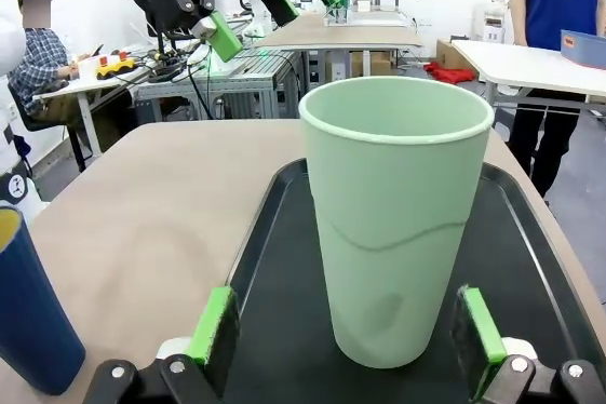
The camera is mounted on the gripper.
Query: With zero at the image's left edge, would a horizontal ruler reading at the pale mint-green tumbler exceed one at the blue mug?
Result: yes
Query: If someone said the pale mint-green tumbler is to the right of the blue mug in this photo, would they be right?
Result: yes
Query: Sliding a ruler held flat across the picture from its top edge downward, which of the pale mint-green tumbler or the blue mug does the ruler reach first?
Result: the pale mint-green tumbler
